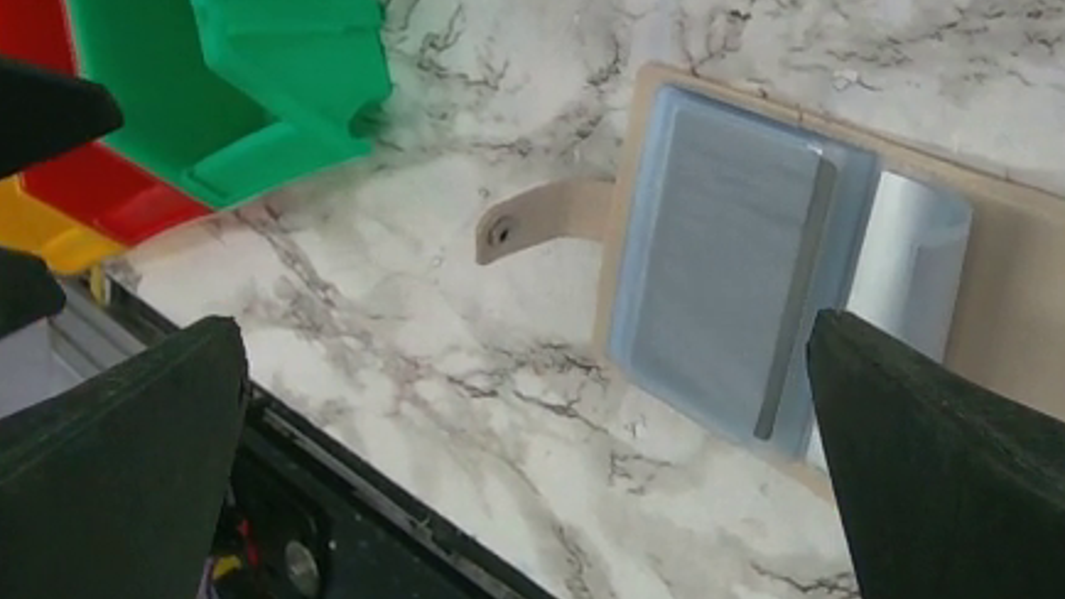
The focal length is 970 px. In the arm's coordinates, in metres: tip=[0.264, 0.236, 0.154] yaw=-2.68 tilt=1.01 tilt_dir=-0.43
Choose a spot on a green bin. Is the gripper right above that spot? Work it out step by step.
Green bin: pixel (226, 18)
Where the gripper would land: (908, 227)
Gap right in the image ≈ -0.217 m
Gap up in the image ≈ 0.058 m
Image right, in the arm's axes = (cos(yaw), sin(yaw)) = (cos(-2.68), sin(-2.68)) = (-0.895, -0.445)
Image up, in the arm's axes = (-sin(yaw), cos(yaw)) = (0.445, -0.895)
Move = gap right · image right + gap up · image up = -0.217 · (-0.895, -0.445) + 0.058 · (0.445, -0.895) = (0.220, 0.045) m
New position = tip + move = (0.264, 0.236) + (0.220, 0.045) = (0.484, 0.281) m
Distance to move = √(0.220² + 0.045²) = 0.225 m
Lined up (within 0.02 m)? 0.225 ≥ 0.02, so no
